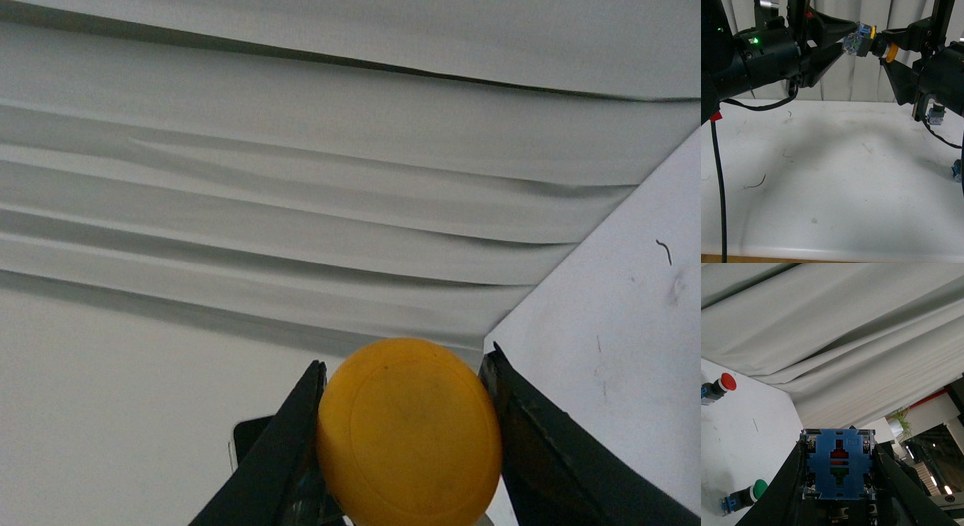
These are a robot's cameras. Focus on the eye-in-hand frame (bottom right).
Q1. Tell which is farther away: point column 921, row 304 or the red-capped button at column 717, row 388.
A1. Point column 921, row 304

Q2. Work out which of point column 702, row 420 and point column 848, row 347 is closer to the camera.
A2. Point column 702, row 420

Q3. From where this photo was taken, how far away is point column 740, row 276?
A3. 31.8 centimetres

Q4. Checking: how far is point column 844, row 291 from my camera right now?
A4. 46.0 centimetres

